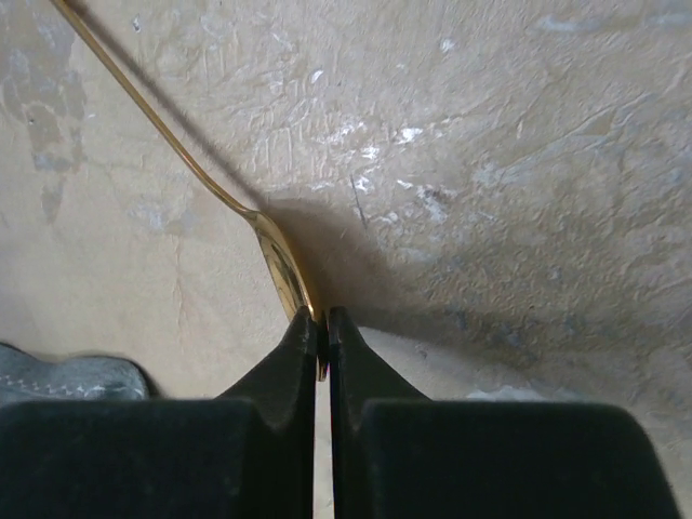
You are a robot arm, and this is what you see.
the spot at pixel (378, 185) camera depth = 12.8 centimeters.
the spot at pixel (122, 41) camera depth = 15.6 centimeters.
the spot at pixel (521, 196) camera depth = 11.0 centimeters.
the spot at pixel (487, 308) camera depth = 12.6 centimeters.
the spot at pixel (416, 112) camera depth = 11.4 centimeters.
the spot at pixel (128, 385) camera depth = 24.2 centimeters.
